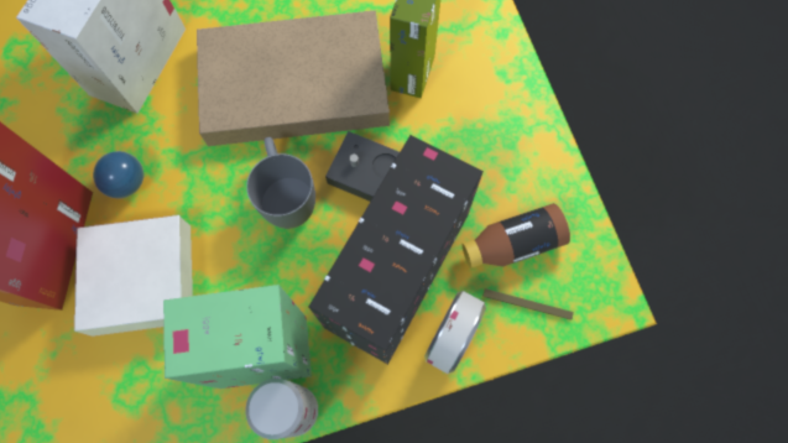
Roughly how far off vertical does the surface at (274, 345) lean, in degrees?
Approx. 90°.
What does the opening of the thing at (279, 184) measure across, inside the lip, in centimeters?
Approx. 7.1 centimetres.
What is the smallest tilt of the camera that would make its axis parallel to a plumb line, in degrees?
Approx. 16°.
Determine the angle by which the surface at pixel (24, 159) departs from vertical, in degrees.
Approx. 0°.
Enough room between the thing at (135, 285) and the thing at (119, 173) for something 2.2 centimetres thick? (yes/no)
Yes.
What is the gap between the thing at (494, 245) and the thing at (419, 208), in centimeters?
Approx. 1.0 centimetres.
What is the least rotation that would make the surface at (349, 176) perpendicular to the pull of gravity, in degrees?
Approx. 0°.
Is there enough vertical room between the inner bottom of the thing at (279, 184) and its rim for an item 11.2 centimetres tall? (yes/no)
No.
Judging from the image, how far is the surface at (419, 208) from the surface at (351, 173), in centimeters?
Approx. 17.2 centimetres.
